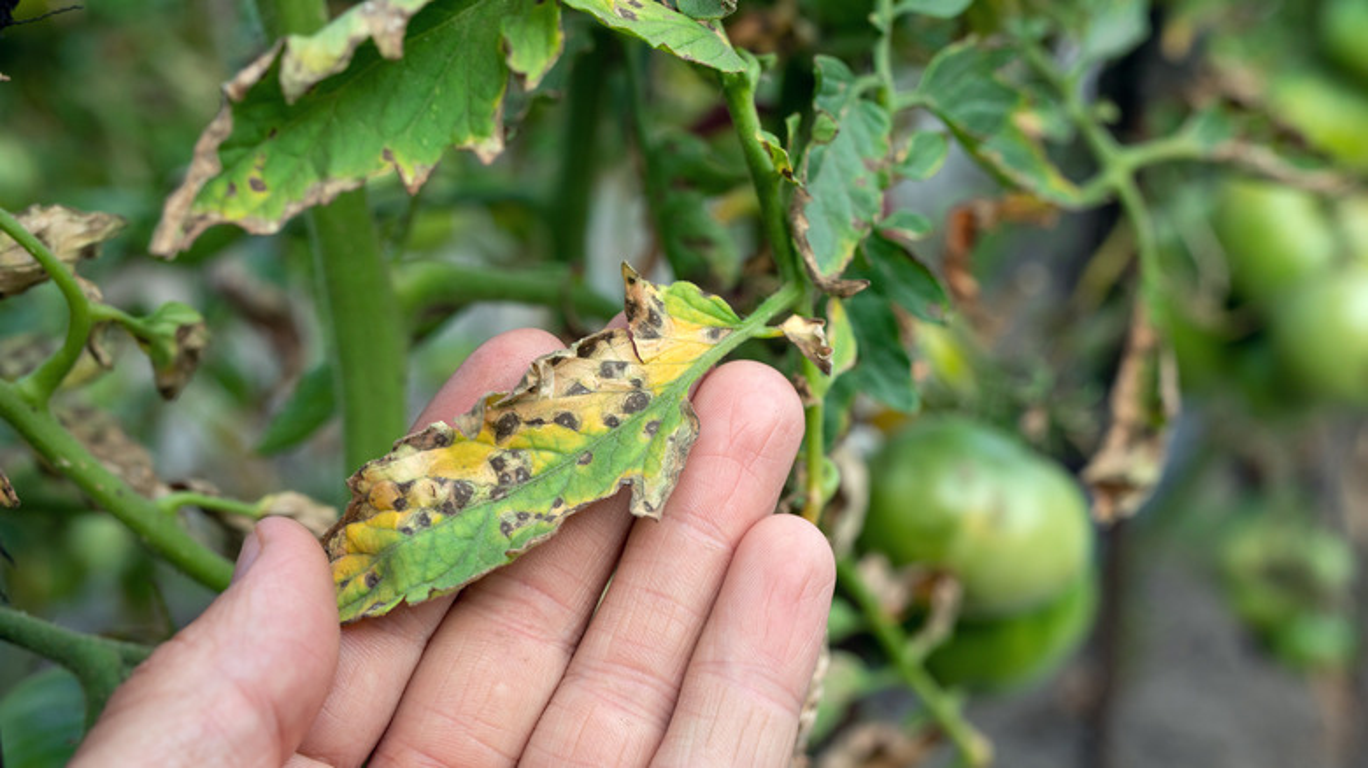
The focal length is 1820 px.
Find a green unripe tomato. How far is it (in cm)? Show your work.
Location: (977, 514)
Edge pixels: (872, 462), (1086, 567)
Span in the image = sqrt((1086 - 872)^2 + (567 - 462)^2) = 238 px
True span: about 6.8 cm
Depth = focal length * true span / span in the image = 1820 * 6.8 / 238 = 52.0 cm
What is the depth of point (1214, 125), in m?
0.48
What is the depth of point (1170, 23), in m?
0.60
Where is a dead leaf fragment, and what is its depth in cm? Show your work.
Location: (1135, 426)
Edge pixels: (1114, 521), (1142, 305)
Span in the image = sqrt((1142 - 1114)^2 + (521 - 305)^2) = 218 px
True span: about 5.5 cm
Depth = focal length * true span / span in the image = 1820 * 5.5 / 218 = 45.9 cm
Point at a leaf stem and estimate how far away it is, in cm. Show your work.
Location: (762, 169)
Edge pixels: (742, 51), (791, 283)
Span in the image = sqrt((791 - 742)^2 + (283 - 51)^2) = 237 px
True span: about 4.4 cm
Depth = focal length * true span / span in the image = 1820 * 4.4 / 237 = 33.8 cm
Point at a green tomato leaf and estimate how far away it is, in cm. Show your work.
Location: (534, 455)
Edge pixels: (337, 588), (737, 318)
Span in the image = sqrt((737 - 337)^2 + (588 - 318)^2) = 483 px
True span: about 9.0 cm
Depth = focal length * true span / span in the image = 1820 * 9.0 / 483 = 33.9 cm
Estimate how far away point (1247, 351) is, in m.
0.65
